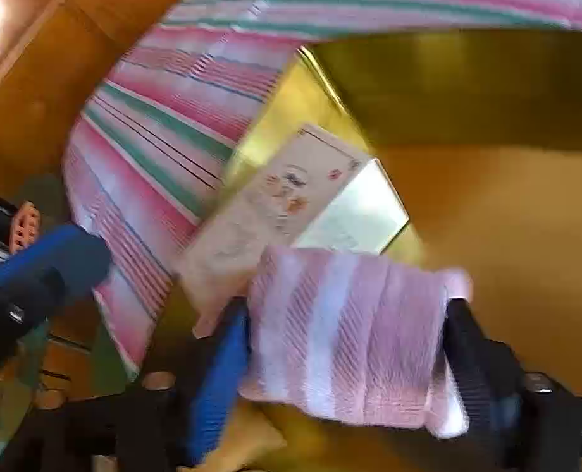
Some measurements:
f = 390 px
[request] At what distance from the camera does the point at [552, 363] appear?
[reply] 5.1 inches
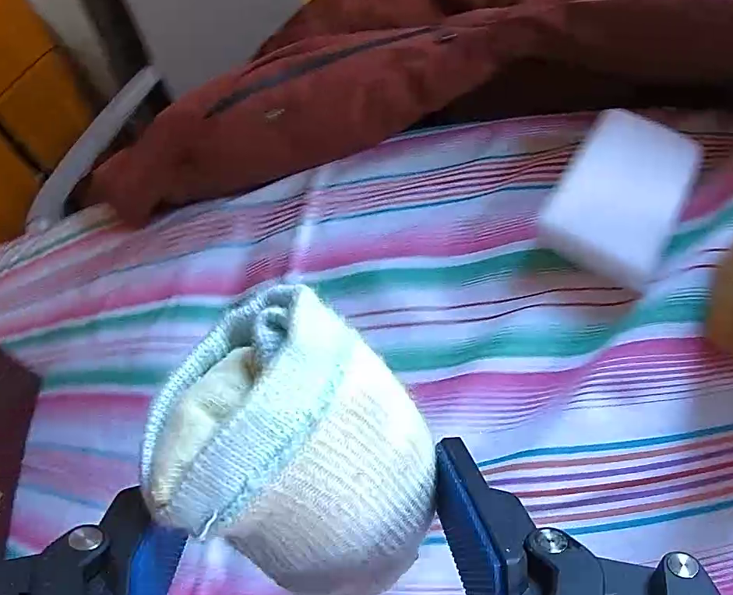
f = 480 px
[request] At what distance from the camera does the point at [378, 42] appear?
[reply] 11.1 inches
